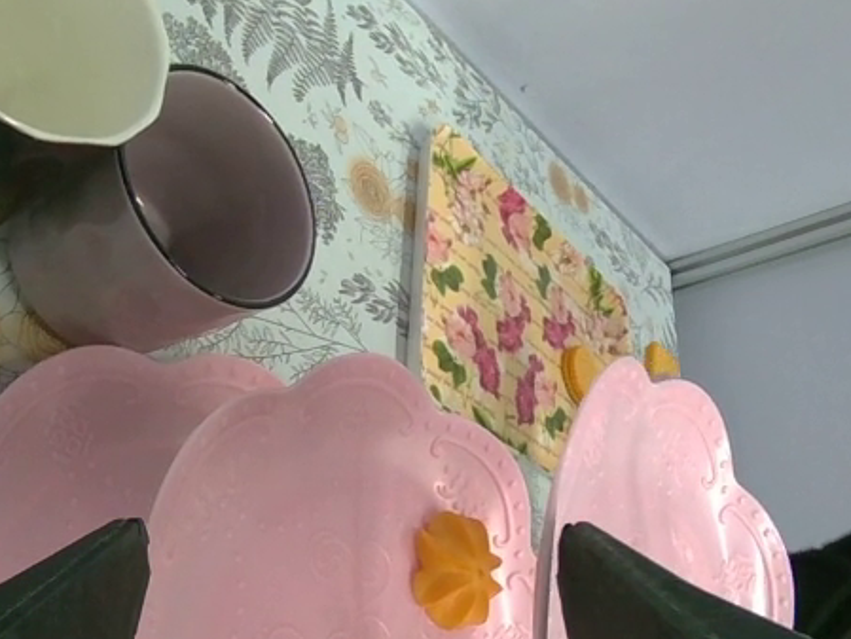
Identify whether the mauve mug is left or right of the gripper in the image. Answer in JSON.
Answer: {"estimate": "left"}
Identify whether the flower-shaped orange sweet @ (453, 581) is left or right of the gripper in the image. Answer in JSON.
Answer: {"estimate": "right"}
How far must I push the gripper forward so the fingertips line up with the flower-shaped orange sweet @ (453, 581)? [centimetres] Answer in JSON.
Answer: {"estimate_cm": 6.2}
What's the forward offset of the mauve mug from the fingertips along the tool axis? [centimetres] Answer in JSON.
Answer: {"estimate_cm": 13.5}
